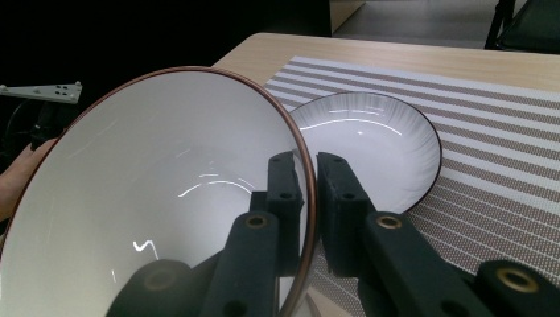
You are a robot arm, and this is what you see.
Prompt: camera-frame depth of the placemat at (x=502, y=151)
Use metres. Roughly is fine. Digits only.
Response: 0.27

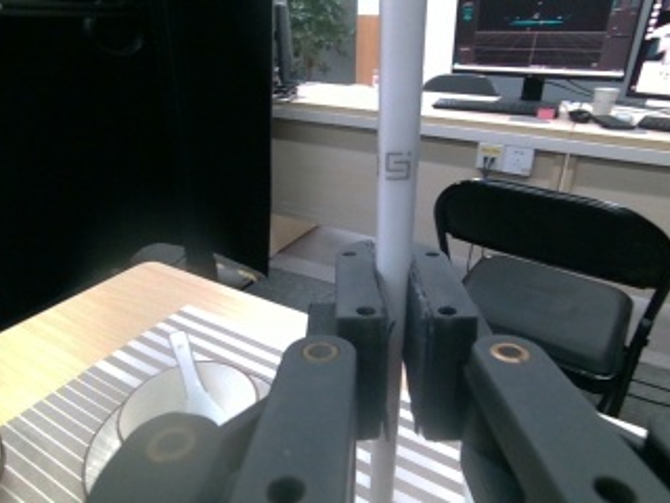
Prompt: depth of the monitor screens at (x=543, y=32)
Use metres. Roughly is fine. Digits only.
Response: 1.49

